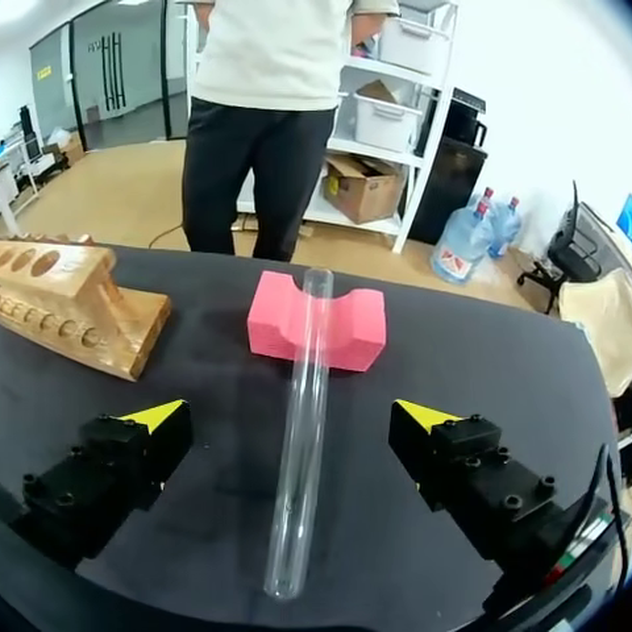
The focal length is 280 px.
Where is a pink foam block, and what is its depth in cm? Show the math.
Location: (279, 323)
Edge pixels: (250, 310), (386, 335)
Span in the image = √((386 - 250)² + (335 - 310)²) = 138 px
Real span ≈ 8.1 cm
Distance from the camera = focal length · real span / span in the image = 280 · 8.1 / 138 = 16.4 cm
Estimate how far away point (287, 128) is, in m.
0.526
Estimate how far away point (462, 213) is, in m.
1.202
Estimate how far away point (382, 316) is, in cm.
16.3
